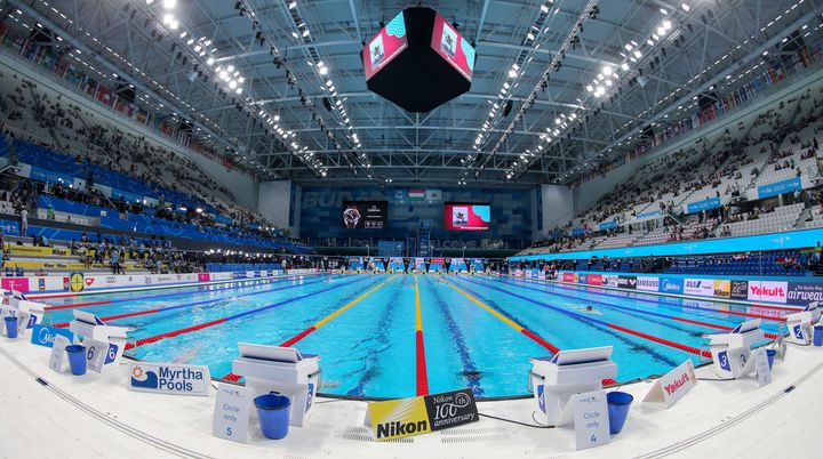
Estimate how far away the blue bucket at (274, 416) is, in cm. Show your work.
Edges: (272, 392), (272, 439)
Real span ~ 29.9 cm
Span in the image = 439 - 392 = 47 px
Focal length ~ 360 px
Depth = focal length * real span / span in the image = 360 * 29.9 / 47 = 229.0 cm
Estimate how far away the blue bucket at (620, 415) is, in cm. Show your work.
Edges: (615, 390), (619, 433)
Real span ~ 28.5 cm
Span in the image = sqrt((619 - 615)**2 + (433 - 390)**2) = 43 px
Depth = focal length * real span / span in the image = 360 * 28.5 / 43 = 238.6 cm
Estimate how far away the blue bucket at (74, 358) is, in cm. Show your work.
Edges: (74, 344), (79, 375)
Real span ~ 29.8 cm
Span in the image = sqrt((79 - 74)**2 + (375 - 344)**2) = 31 px
Depth = focal length * real span / span in the image = 360 * 29.8 / 31 = 346.1 cm
